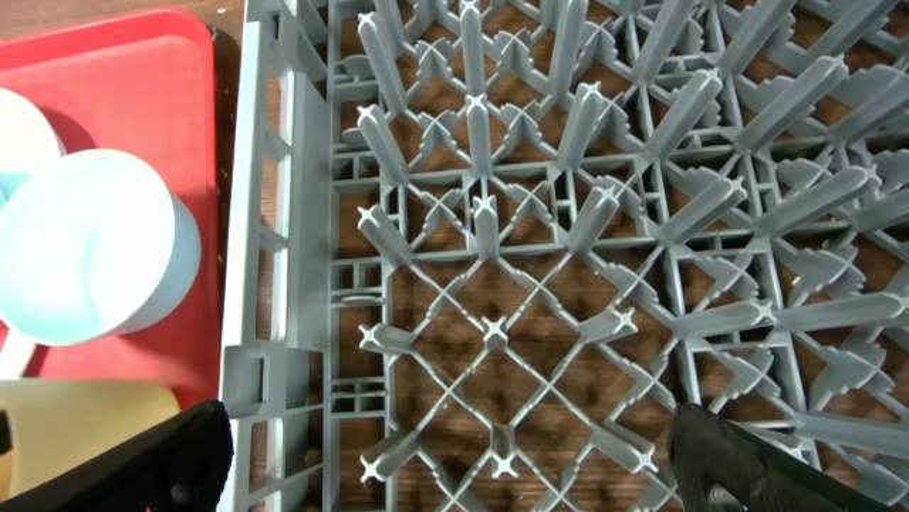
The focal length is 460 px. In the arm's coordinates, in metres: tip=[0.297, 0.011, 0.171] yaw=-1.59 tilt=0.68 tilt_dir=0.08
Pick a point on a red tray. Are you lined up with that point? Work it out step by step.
Red tray: pixel (115, 76)
Going straight down, the gripper lands at: (476, 391)
Offset right in the image ≈ -0.276 m
Offset up in the image ≈ 0.229 m
Image right, in the arm's axes = (cos(yaw), sin(yaw)) = (cos(-1.59), sin(-1.59)) = (-0.019, -1.000)
Image up, in the arm's axes = (-sin(yaw), cos(yaw)) = (1.000, -0.019)
Move = offset right · image right + offset up · image up = -0.276 · (-0.019, -1.000) + 0.229 · (1.000, -0.019) = (0.234, 0.272) m
Target = tip + move = (0.297, 0.011) + (0.234, 0.272) = (0.531, 0.283) m
Distance to move = √(0.234² + 0.272²) = 0.359 m
Lined up (within 0.02 m)? 0.359 ≥ 0.02, so no
